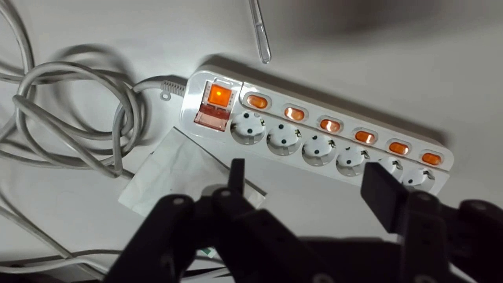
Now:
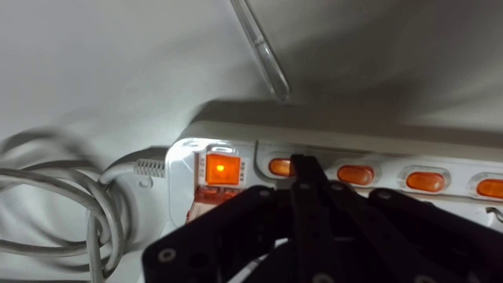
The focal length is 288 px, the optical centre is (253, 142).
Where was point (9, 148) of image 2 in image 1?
[70, 53]
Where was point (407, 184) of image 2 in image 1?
[322, 126]
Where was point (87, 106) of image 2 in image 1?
[136, 37]
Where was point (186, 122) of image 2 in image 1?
[198, 64]
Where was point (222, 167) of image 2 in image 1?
[220, 93]
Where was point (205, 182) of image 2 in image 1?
[207, 101]
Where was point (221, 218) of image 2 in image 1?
on the gripper
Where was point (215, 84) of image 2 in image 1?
[224, 43]
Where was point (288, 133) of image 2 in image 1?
[262, 83]
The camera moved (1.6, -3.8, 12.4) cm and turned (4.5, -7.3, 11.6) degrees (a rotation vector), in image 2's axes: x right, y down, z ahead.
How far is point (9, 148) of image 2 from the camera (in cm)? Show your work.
Same point in image 1: (70, 53)
Lens distortion: small
With the camera's turn undone = (70, 53) rotated by (-4.5, 7.3, -11.6) degrees = (110, 114)
Shift in x = 110 − 9 = 101 px
Pixels from centre = 110 − 253 = -143 px
Depth = (focal length × move right − pixels from centre × move ahead) ÷ shift = (288 × 1.6 − (-143) × 12.4) ÷ 101 = (460.8 − (-1773.2)) ÷ 101 = 2234 ÷ 101 = 22.1 cm
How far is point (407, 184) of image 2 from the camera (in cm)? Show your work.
Same point in image 1: (322, 126)
Lens distortion: small
With the camera's turn undone = (322, 126) rotated by (-4.5, 7.3, -11.6) degrees = (359, 130)
Shift in y = 130 − 184 = -54 px
Pixels from centre = 130 − 142 = -12 px
Depth = (focal length × move down − pixels from centre × move ahead) ÷ shift = (288 × (-3.8) − (-12) × 12.4) ÷ (-54) = (-1094.4 − (-148.8)) ÷ (-54) = -945.6 ÷ (-54) = 17.5 cm
